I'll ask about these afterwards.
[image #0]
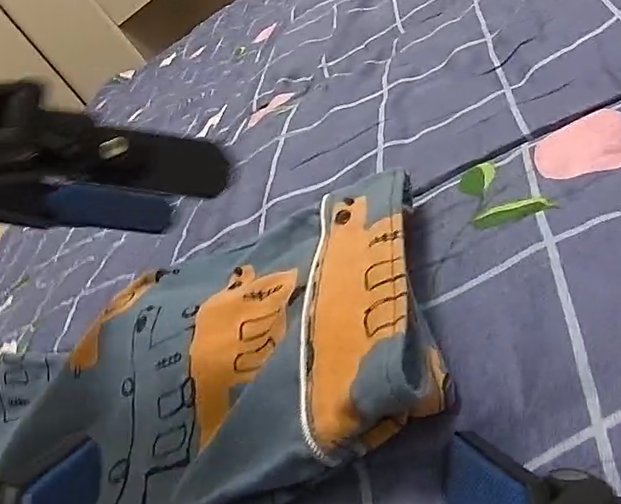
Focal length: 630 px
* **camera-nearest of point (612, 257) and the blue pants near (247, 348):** point (612, 257)
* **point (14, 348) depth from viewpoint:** 45.0 cm
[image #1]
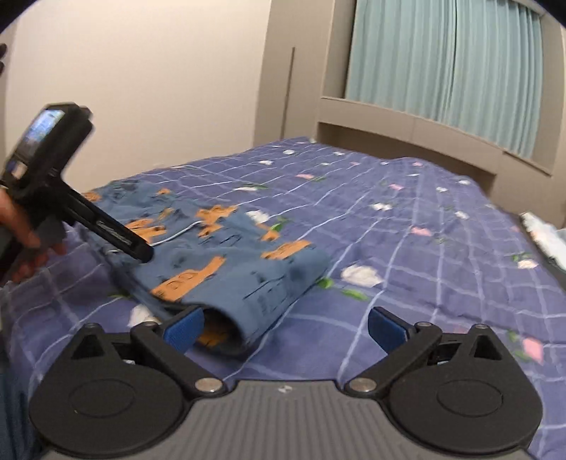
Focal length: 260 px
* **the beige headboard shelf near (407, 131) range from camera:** 149.9 cm
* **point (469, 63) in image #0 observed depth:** 31.6 cm
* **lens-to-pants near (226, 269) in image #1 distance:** 21.6 cm
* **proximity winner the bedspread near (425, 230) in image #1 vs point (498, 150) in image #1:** the bedspread near (425, 230) in image #1
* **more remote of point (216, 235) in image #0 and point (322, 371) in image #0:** point (216, 235) in image #0
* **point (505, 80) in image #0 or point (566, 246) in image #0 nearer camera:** point (566, 246) in image #0
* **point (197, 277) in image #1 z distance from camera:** 21.2 cm
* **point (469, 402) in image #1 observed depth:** 4.1 cm
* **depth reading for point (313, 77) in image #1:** 162.3 cm
